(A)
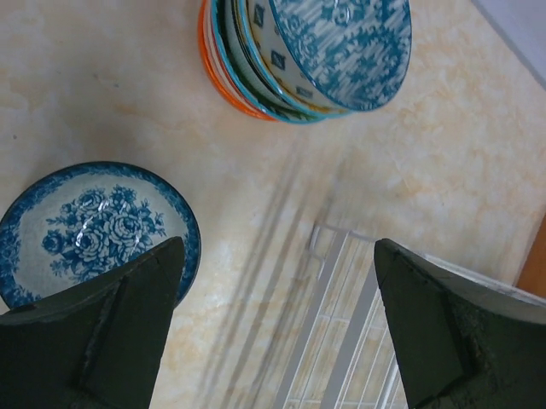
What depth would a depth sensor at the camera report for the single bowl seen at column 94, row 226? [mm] In camera coordinates, the single bowl seen at column 94, row 226 has a depth of 248 millimetres.
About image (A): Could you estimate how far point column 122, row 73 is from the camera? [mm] The distance from the camera to point column 122, row 73 is 251 millimetres.
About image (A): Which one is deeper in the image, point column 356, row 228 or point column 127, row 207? Of point column 127, row 207 and point column 356, row 228, the more remote from the camera is point column 356, row 228.
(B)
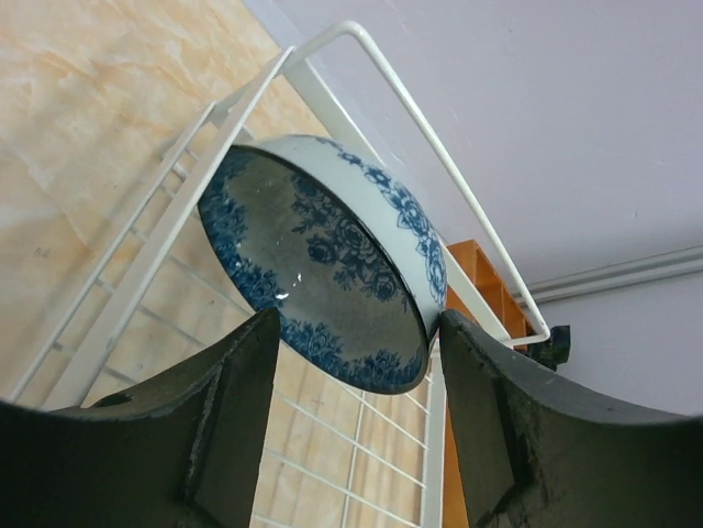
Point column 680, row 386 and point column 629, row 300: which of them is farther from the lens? Looking at point column 680, row 386 and point column 629, row 300, the one further back is point column 629, row 300.
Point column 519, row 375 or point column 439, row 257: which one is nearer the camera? Between point column 519, row 375 and point column 439, row 257, the lens is nearest to point column 519, row 375.
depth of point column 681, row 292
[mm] The distance from the camera to point column 681, row 292 is 589 millimetres.
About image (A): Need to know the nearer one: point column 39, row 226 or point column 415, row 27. Checking point column 39, row 226 against point column 415, row 27, the one with less depth is point column 39, row 226.
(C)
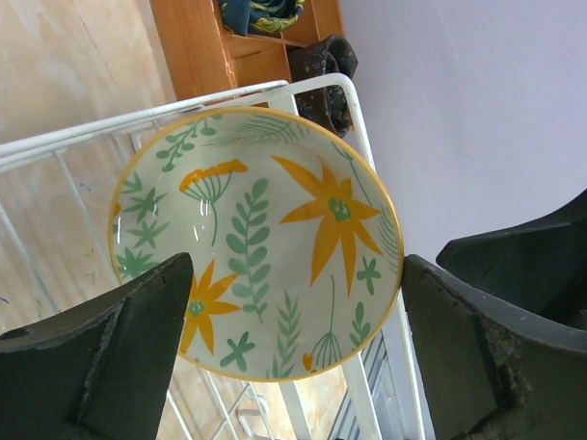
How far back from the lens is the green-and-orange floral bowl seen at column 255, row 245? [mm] From the lens, the green-and-orange floral bowl seen at column 255, row 245 is about 188 millimetres away.
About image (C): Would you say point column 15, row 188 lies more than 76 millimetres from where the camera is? Yes
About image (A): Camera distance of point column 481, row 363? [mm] Looking through the camera, point column 481, row 363 is about 71 millimetres away.
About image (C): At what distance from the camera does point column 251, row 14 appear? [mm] Point column 251, row 14 is at a depth of 234 millimetres.
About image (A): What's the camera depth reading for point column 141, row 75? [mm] Point column 141, row 75 is at a depth of 257 millimetres.
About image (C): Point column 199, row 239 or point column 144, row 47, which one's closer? Point column 144, row 47 and point column 199, row 239 differ in depth, and the closer of them is point column 199, row 239.
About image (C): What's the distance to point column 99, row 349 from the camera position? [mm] Relative to the camera, point column 99, row 349 sits at a depth of 81 millimetres.
